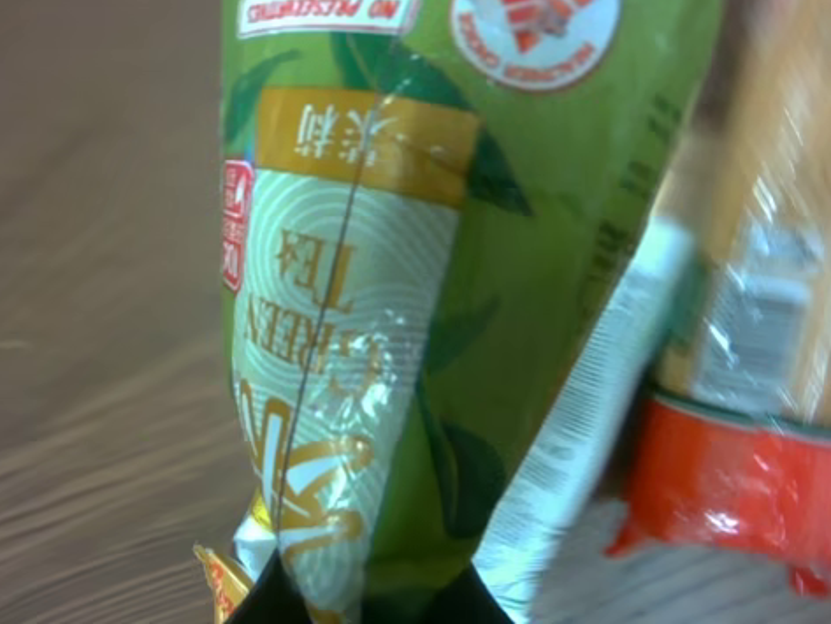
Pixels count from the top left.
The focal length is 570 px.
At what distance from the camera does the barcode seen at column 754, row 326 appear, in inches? 7.2 inches from the camera.
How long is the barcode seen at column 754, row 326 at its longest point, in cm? around 4.3 centimetres
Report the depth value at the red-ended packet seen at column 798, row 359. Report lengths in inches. Approximately 7.1 inches.
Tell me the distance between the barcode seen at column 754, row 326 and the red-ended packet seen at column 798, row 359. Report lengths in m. roughly 0.017 metres
